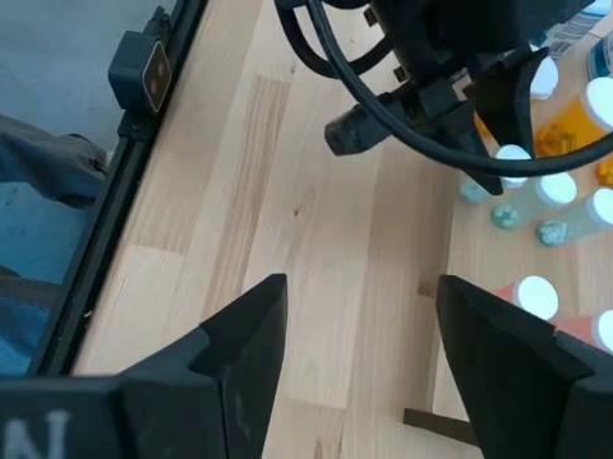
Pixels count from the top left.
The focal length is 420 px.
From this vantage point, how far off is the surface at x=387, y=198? 37cm
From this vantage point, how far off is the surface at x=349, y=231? 35cm
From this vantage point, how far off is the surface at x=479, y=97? 28cm
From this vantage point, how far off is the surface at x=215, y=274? 32cm
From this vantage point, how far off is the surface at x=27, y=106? 125cm
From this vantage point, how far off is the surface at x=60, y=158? 85cm
